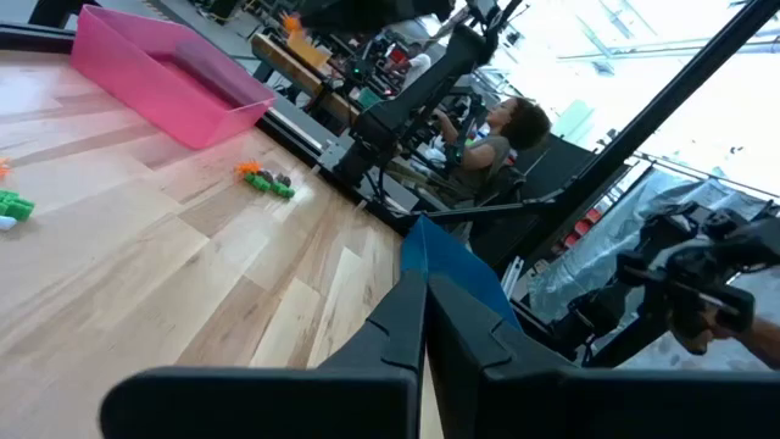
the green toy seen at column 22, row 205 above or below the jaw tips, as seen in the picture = above
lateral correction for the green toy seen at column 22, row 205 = left
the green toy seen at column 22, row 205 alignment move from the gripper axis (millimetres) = 258 left / 23 down
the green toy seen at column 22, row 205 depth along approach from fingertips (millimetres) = 152
